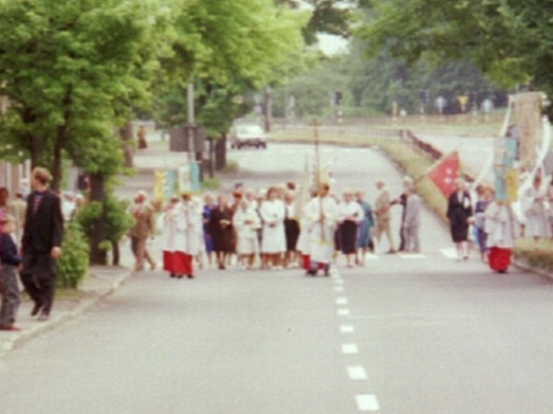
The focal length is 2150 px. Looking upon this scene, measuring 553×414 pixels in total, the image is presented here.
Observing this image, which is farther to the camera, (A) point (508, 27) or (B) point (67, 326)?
(A) point (508, 27)

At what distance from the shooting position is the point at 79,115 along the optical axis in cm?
3044

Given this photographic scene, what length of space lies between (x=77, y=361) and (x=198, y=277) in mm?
20925

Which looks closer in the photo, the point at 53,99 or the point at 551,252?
the point at 53,99

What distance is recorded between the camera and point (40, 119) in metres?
30.4

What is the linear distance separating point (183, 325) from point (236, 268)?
64.1 ft

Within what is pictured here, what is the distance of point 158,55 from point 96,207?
25.0 ft

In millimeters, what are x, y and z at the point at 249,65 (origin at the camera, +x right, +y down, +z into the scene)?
(-519, -2766, 42163)

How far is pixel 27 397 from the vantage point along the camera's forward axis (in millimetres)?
16980

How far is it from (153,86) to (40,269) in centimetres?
1167

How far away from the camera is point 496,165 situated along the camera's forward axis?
61398 millimetres

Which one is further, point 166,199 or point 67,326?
point 166,199

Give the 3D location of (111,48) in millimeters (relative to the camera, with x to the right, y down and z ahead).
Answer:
(-2319, -2228, 30351)

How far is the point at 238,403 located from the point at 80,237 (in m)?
17.2

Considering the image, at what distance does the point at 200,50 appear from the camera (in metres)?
41.2

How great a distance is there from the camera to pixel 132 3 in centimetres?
2970

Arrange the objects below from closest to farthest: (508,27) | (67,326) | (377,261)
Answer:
(67,326) < (508,27) < (377,261)

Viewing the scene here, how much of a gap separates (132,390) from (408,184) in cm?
3601

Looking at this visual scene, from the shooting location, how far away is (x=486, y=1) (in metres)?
41.0

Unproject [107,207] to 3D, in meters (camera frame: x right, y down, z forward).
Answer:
(-3.07, 0.02, 39.36)

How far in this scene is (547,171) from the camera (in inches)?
2814

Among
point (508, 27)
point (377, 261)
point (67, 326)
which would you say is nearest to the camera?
point (67, 326)

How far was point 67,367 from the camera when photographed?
20.0m
